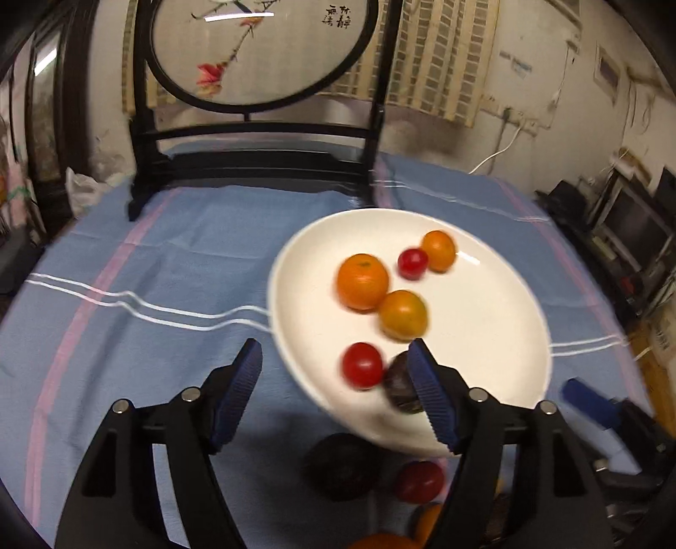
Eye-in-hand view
| far object point (285, 468) vs point (203, 260) | Point (203, 260). |
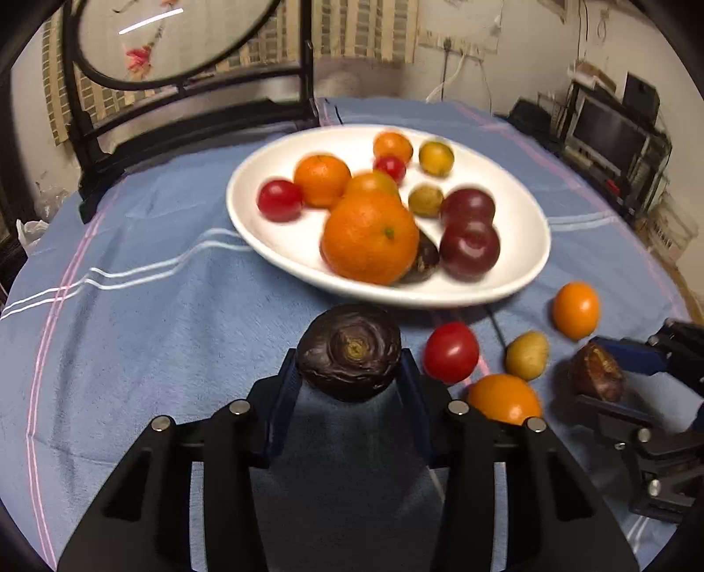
| far object point (199, 108) vs point (274, 246) | Point (199, 108). |
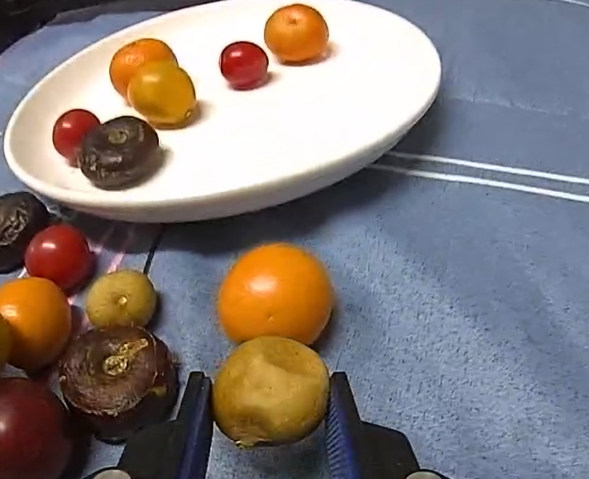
| far object point (428, 202) vs point (462, 424) | Point (428, 202). |
